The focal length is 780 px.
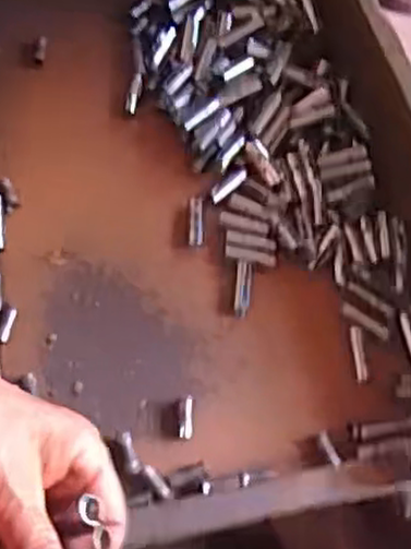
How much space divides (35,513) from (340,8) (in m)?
0.504

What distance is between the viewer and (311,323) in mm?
559

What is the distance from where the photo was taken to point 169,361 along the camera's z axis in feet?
1.754

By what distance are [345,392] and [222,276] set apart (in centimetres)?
11.2

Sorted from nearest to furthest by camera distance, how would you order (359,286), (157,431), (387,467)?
(387,467) → (157,431) → (359,286)

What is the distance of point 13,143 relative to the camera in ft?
1.916

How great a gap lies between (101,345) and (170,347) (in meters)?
0.047

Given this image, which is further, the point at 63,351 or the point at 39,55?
the point at 39,55

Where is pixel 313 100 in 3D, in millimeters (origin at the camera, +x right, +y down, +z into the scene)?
(83, -135, 607)

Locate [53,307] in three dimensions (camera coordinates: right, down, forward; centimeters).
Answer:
(-10.4, 2.2, 53.1)

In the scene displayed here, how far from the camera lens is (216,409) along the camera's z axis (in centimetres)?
53.3

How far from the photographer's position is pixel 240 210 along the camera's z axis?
582mm

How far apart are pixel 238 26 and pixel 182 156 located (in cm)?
12.3

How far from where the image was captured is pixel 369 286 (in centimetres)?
57.3

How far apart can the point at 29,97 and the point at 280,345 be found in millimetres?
270

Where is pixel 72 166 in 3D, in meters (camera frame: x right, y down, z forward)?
(-0.101, -0.082, 0.580)

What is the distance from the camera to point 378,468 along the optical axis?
0.469 meters

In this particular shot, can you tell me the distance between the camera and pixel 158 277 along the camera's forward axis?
0.555 meters

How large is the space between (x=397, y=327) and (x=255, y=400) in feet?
0.377

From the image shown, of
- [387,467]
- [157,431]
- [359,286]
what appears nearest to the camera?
[387,467]

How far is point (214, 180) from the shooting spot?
0.585 m

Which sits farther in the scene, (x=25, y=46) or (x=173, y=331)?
(x=25, y=46)
